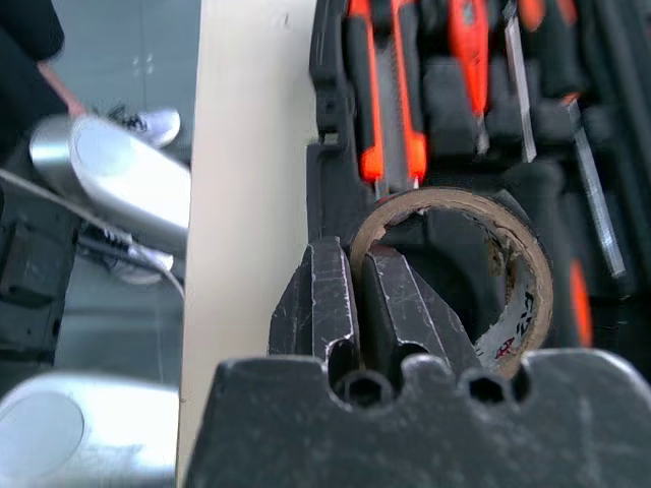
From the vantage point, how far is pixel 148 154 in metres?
0.398

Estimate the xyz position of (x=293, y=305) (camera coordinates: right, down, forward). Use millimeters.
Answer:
(-5, 11, 71)

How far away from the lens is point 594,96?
185 mm

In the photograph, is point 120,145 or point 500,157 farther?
point 120,145

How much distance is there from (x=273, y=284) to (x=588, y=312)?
0.131 meters

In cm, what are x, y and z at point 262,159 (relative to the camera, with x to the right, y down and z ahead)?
(-3.1, -4.2, 20.6)

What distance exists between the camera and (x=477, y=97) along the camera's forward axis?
18.5cm

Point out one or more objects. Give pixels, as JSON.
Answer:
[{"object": "brown cardboard core", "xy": [479, 276]}]

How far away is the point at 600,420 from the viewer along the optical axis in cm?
4.5

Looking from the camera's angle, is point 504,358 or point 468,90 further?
point 468,90

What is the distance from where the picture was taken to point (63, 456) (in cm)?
27.0

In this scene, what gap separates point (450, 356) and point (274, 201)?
0.148 metres

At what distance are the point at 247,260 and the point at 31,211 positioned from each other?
0.742 ft

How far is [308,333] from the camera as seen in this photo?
0.064 metres

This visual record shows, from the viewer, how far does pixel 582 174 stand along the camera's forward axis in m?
0.174

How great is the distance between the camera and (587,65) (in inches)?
7.47

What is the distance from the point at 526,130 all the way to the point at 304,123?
4.17 inches

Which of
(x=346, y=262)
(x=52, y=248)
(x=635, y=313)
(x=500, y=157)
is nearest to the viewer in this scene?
(x=346, y=262)
